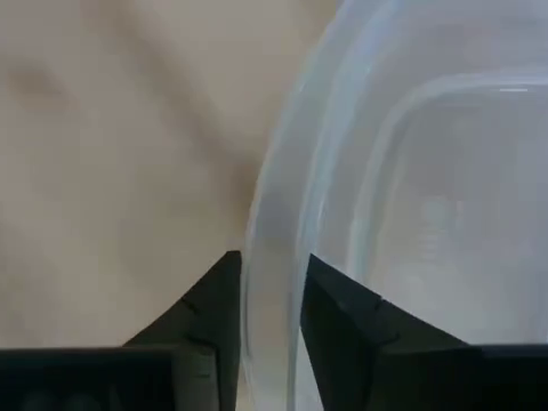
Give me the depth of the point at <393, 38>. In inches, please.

Around 4.6 inches.

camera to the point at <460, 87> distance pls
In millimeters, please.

116 millimeters.

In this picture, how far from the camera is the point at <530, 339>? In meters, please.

Close to 0.135 meters.

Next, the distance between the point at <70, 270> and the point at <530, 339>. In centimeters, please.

Roughly 17.6 centimeters in a straight line.

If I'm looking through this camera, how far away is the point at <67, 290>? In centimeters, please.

Its depth is about 15.1 centimeters.

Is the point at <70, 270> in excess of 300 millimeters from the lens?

No.

